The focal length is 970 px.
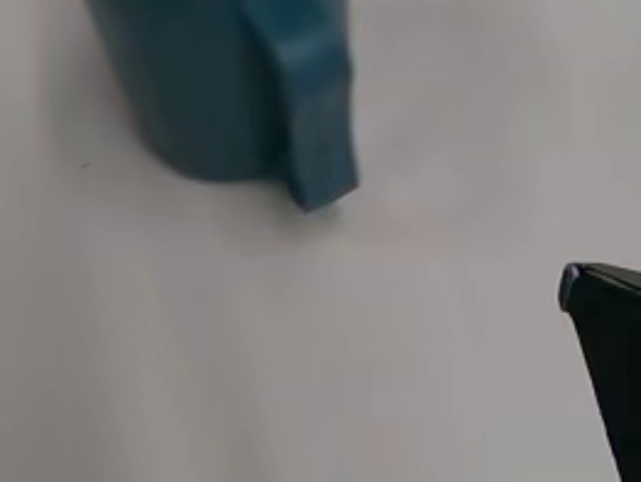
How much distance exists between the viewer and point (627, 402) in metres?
0.096

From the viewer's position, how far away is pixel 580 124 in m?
0.311

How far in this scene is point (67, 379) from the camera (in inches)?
11.00

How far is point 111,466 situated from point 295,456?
51 millimetres

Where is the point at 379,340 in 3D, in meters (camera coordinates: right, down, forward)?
(0.016, 0.028, 0.279)

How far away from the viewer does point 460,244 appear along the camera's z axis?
11.50 inches

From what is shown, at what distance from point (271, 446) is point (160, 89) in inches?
4.02

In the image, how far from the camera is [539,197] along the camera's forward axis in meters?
0.298

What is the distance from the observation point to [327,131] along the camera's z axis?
0.259 m

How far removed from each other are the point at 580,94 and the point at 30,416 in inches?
7.72

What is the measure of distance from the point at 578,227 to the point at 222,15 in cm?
12.3

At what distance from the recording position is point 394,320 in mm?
282

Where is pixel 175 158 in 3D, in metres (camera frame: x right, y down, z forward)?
(-0.046, -0.026, 0.298)

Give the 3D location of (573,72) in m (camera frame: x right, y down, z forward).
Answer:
(0.080, -0.054, 0.321)

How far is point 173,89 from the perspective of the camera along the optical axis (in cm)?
26.2

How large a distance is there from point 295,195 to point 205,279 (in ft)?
0.123

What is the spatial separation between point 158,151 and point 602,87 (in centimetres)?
14.2

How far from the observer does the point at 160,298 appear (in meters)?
0.291
